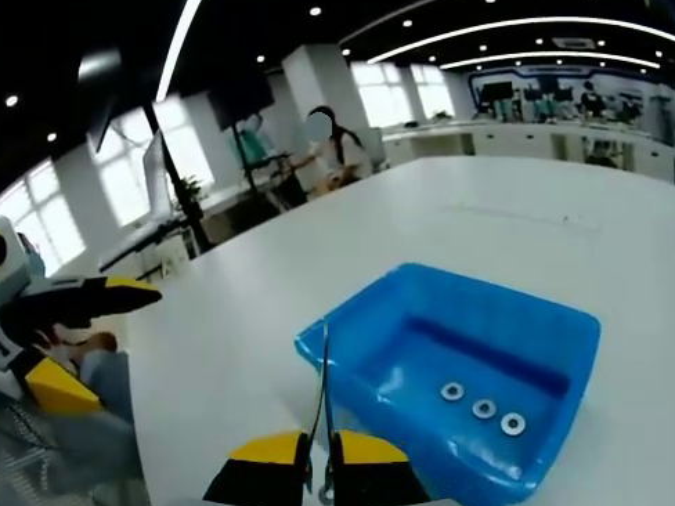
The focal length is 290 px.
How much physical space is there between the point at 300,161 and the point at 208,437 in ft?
7.695

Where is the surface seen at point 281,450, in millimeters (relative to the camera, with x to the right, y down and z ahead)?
(-17, 61, 74)

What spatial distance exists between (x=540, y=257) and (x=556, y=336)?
184 millimetres

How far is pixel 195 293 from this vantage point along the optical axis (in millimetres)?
459

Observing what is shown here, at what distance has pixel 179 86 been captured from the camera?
3424mm

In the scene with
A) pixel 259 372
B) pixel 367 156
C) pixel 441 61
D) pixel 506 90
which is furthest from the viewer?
pixel 441 61

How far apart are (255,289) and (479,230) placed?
1.119 ft

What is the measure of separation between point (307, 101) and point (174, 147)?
202.3cm

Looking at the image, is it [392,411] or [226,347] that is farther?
[226,347]

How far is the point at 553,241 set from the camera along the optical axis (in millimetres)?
311

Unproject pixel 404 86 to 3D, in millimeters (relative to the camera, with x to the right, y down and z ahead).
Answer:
(1474, -3614, 5422)

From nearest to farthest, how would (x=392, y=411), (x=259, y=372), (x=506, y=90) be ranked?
(x=392, y=411) < (x=259, y=372) < (x=506, y=90)

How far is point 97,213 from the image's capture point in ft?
9.892

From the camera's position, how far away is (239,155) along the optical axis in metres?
1.775

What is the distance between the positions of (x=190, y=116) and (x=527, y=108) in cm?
564.6

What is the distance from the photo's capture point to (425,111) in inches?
224.35

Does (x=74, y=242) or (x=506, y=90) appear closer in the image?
(x=74, y=242)

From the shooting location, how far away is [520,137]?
2.047 m

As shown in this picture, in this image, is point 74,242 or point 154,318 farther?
point 74,242

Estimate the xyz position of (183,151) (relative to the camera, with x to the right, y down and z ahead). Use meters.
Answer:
(-2.205, -1.567, 3.671)

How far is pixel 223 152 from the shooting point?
4.026 metres

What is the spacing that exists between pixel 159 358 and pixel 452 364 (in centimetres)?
33.1

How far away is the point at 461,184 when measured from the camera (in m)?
0.643
